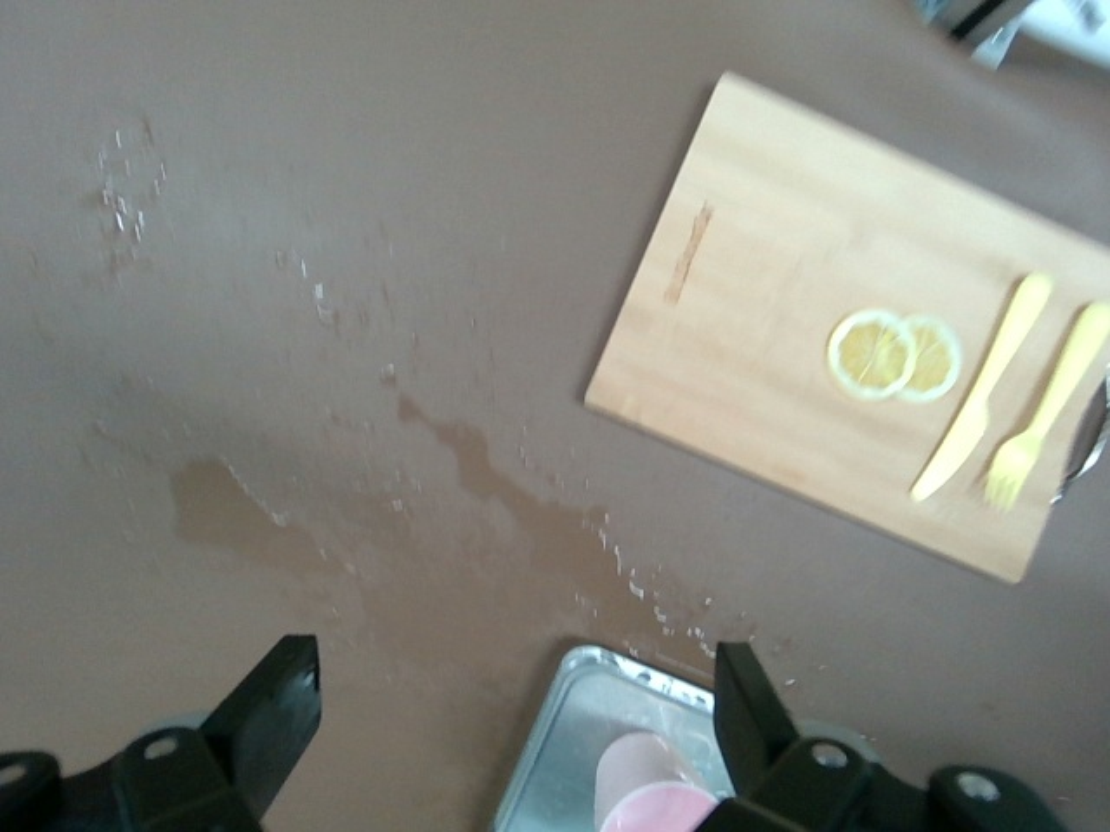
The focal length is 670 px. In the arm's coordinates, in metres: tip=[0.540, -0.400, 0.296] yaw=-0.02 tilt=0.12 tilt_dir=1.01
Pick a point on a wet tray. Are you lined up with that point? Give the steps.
Wet tray: pixel (602, 697)
Going straight down, the gripper lands at: (520, 519)
Offset right in the image ≈ 0.050 m
Offset up in the image ≈ -0.110 m
Image right, in the arm's axes = (cos(yaw), sin(yaw)) = (cos(-0.02), sin(-0.02)) = (1.000, -0.020)
Image up, in the arm's axes = (-sin(yaw), cos(yaw)) = (0.020, 1.000)
Move = offset right × image right + offset up × image up = 0.050 × (1.000, -0.020) + (-0.110) × (0.020, 1.000) = (0.048, -0.111) m
Target = tip + move = (0.540, -0.400) + (0.048, -0.111) = (0.588, -0.511) m
Length of the move = √(0.048² + (-0.111)²) = 0.121 m
Lined up (within 0.02 m)? 0.121 ≥ 0.02, so no
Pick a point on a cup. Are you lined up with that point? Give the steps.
Cup: pixel (649, 789)
Going straight down, the gripper lands at: (520, 519)
Offset right in the image ≈ 0.065 m
Offset up in the image ≈ -0.127 m
Image right, in the arm's axes = (cos(yaw), sin(yaw)) = (cos(-0.02), sin(-0.02)) = (1.000, -0.020)
Image up, in the arm's axes = (-sin(yaw), cos(yaw)) = (0.020, 1.000)
Move = offset right × image right + offset up × image up = 0.065 × (1.000, -0.020) + (-0.127) × (0.020, 1.000) = (0.062, -0.128) m
Target = tip + move = (0.540, -0.400) + (0.062, -0.128) = (0.602, -0.528) m
Length of the move = √(0.062² + (-0.128)²) = 0.142 m
Lined up (within 0.02 m)? 0.142 ≥ 0.02, so no
